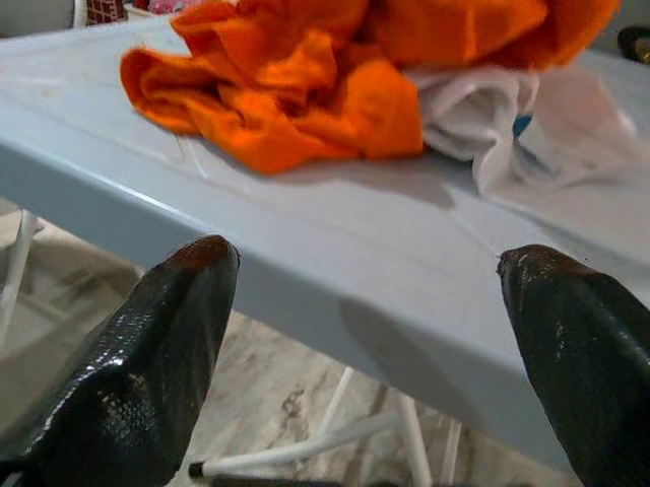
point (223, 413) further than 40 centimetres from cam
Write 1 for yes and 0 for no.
1
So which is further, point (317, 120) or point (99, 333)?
point (317, 120)
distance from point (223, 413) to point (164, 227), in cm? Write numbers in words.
eighty centimetres
